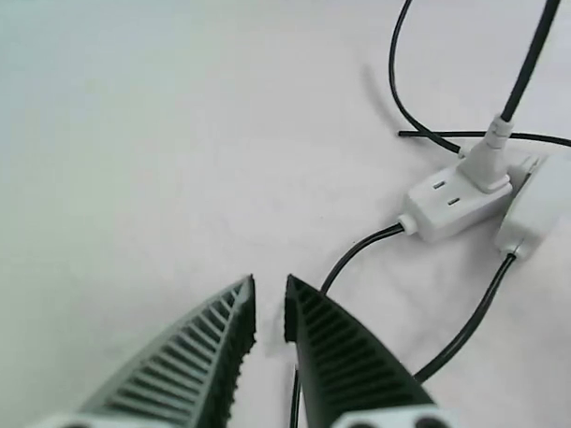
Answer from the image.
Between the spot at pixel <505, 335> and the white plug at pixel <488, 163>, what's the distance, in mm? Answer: The real-world distance between the spot at pixel <505, 335> and the white plug at pixel <488, 163> is approximately 79 mm.
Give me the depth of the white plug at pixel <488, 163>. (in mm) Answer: The white plug at pixel <488, 163> sits 200 mm from the camera.
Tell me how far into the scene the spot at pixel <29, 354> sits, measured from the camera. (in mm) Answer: In camera coordinates, the spot at pixel <29, 354> has a depth of 223 mm.
